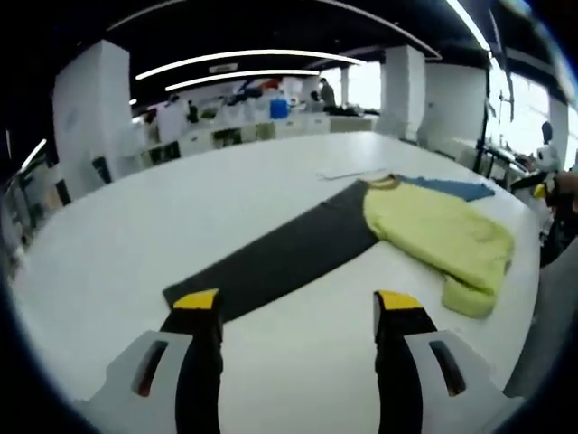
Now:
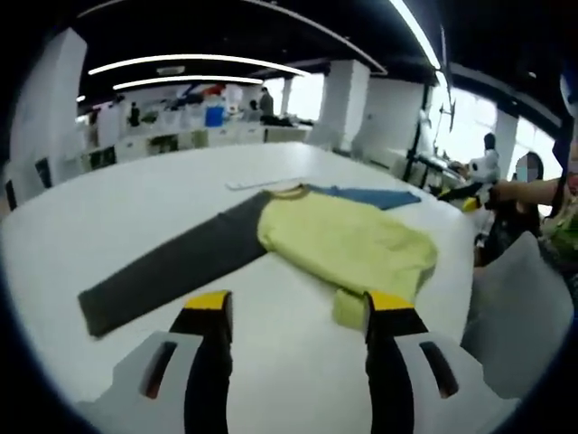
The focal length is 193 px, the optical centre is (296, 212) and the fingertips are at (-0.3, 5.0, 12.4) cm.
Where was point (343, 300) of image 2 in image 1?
[453, 287]
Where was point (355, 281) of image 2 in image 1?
[462, 270]
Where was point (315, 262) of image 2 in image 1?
[426, 251]
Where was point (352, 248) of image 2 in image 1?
[451, 238]
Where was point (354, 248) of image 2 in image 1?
[452, 238]
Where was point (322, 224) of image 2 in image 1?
[421, 214]
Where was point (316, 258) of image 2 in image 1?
[425, 247]
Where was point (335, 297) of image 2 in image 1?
[445, 284]
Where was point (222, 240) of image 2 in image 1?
[333, 229]
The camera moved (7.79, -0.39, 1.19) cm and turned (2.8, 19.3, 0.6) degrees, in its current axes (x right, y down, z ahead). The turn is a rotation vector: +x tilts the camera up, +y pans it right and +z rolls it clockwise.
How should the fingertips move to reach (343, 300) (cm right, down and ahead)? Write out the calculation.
Same point in image 1: (453, 287)
Lens distortion: too large to triangulate
Depth by eye: about 21.1 cm
Right of the camera: about 5.7 cm
Down from the camera: about 10.6 cm
Offset = (right, down, depth) - fingertips = (5.7, 10.6, 21.1) - (-0.3, 5.0, 12.4) = (6.0, 5.6, 8.7) cm
Would the fingertips close on that exact spot? no
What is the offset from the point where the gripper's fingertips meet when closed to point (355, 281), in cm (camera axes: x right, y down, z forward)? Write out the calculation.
Same point in image 1: (462, 270)
Lens distortion: too large to triangulate
Depth by eye: about 23.1 cm
Right of the camera: about 7.7 cm
Down from the camera: about 9.0 cm
Offset = (right, down, depth) - fingertips = (7.7, 9.0, 23.1) - (-0.3, 5.0, 12.4) = (8.0, 4.0, 10.7) cm
Would the fingertips close on that exact spot? no
